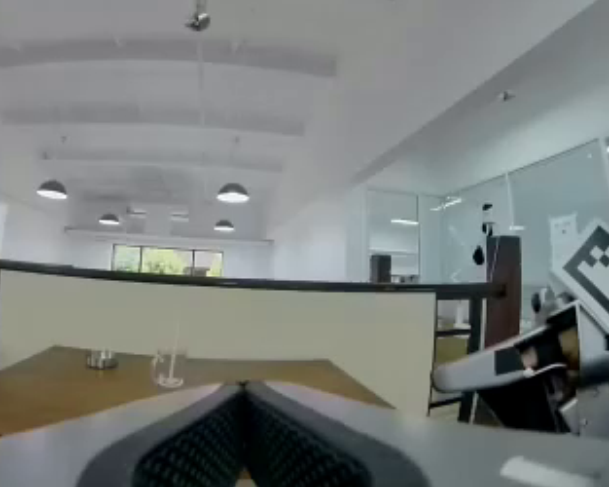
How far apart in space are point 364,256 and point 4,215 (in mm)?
6008

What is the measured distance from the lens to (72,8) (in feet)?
6.519

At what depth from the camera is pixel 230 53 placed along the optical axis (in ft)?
10.567

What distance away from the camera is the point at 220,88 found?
12.168 ft

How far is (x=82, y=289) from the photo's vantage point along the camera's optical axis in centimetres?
83.0

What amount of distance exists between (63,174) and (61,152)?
50.0 cm

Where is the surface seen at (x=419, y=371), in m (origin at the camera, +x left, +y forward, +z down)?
(-0.506, 1.204, 0.543)

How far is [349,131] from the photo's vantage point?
11.591 feet

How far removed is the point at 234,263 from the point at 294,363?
5351 mm

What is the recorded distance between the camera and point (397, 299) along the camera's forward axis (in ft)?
3.940

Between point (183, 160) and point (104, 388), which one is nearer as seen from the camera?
point (104, 388)

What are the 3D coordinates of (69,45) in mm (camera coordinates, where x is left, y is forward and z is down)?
(2803, 2485, -2514)

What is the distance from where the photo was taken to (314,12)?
8.923 feet

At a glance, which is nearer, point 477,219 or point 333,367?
point 333,367

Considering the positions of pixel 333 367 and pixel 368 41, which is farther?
pixel 368 41

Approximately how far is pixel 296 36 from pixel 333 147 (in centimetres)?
150.9

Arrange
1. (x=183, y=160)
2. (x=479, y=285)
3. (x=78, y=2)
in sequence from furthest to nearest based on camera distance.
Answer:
(x=183, y=160)
(x=78, y=2)
(x=479, y=285)

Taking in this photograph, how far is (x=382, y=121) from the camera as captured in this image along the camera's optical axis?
282.9cm

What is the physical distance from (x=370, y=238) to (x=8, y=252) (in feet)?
19.712

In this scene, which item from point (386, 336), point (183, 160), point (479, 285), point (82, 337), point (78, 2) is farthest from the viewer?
point (183, 160)

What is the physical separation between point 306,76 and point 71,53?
10.096 feet

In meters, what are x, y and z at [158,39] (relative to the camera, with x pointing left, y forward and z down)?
(1.653, 2.802, -2.474)

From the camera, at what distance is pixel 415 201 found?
4709 millimetres
